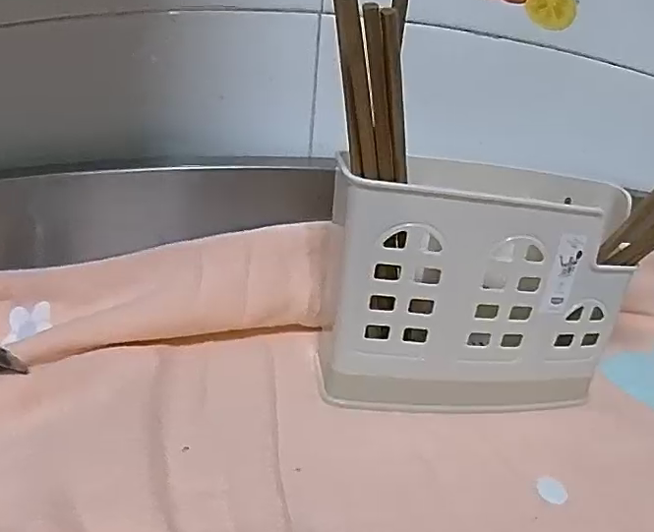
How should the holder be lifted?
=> Keep it upright so nothing spills
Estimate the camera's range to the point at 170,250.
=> 40.7 cm
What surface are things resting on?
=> A wrinkled peach cloth
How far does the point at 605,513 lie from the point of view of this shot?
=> 29.5 cm
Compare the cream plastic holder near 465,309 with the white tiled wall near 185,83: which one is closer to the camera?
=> the cream plastic holder
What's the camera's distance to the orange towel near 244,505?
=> 27.7 cm
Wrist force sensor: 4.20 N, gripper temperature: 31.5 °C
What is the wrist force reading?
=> 4.20 N
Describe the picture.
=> A cream plastic holder with window-shaped cutouts and brown wooden sticks in it stands on a peach cloth in front of a pale tiled wall.
